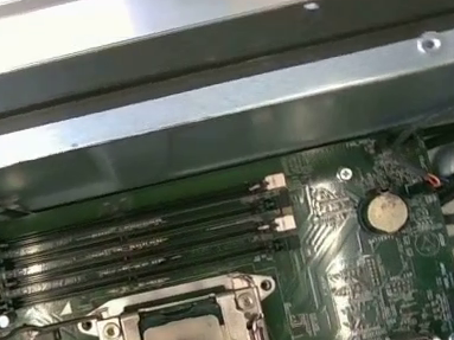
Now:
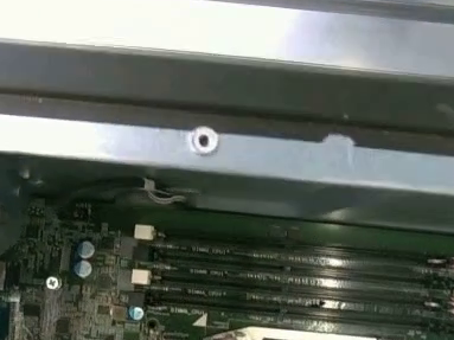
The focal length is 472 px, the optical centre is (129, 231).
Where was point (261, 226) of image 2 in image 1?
[91, 208]
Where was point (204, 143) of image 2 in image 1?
out of view
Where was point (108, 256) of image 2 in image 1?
out of view
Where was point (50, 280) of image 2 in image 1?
out of view
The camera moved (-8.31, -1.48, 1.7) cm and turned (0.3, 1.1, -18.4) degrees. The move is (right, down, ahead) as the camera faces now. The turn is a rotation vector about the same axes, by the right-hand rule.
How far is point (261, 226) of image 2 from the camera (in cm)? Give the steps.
Same point in image 1: (91, 208)
Lens distortion: small
Without the rotation = (91, 208) rotated by (-0.3, -1.1, 18.4) degrees = (91, 198)
Disparity in x = 91 - 261 = -170 px
Pixels from centre = 91 - 129 = -38 px
Depth = (focal length * move right - pixels from centre * move ahead) / disparity = (472 * (-8.31) - (-38) * 1.7) / (-170) = (-3922.32 - (-64.6)) / (-170) = -3857.72 / (-170) = 22.7 cm
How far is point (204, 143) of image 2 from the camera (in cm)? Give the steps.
Same point in image 1: out of view, so can't triangulate
Depth: about 8.1 cm
